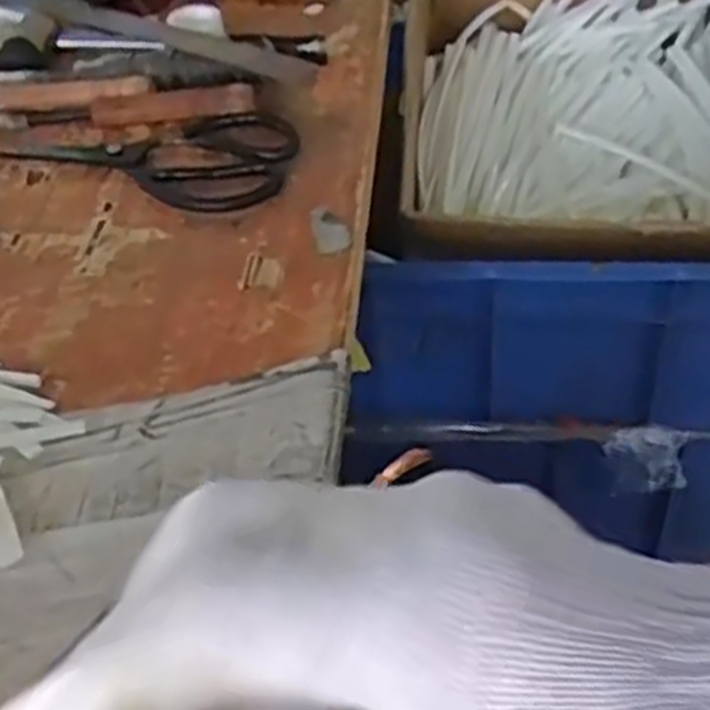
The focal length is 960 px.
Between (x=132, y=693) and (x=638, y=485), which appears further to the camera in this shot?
(x=638, y=485)

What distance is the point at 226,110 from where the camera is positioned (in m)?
0.754

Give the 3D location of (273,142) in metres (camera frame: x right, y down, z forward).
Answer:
(-0.061, -0.159, 0.718)

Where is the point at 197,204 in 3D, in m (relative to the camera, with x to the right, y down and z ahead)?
(-0.110, -0.106, 0.680)

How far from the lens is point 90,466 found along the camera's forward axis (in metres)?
0.505

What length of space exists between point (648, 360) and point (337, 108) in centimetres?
33.4

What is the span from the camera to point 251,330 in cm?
57.6

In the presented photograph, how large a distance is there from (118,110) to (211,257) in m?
0.204

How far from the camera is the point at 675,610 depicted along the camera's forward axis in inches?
7.66

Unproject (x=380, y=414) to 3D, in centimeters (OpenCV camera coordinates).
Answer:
(2.3, 5.4, 87.2)

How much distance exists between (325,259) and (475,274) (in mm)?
167

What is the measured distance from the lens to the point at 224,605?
173 mm

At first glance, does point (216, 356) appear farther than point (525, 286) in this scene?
No

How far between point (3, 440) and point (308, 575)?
0.384m

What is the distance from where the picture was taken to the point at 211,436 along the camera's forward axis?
1.683 ft

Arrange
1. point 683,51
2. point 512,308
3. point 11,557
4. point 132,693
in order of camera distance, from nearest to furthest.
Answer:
1. point 132,693
2. point 11,557
3. point 512,308
4. point 683,51

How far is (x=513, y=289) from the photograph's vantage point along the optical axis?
2.449ft

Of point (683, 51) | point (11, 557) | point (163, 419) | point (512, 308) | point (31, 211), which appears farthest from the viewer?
point (683, 51)

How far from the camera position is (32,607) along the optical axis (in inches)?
17.59

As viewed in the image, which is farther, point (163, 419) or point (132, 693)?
point (163, 419)

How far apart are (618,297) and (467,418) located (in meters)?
0.193

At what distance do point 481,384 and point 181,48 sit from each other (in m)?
0.382

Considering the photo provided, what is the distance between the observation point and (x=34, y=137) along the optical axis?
769mm
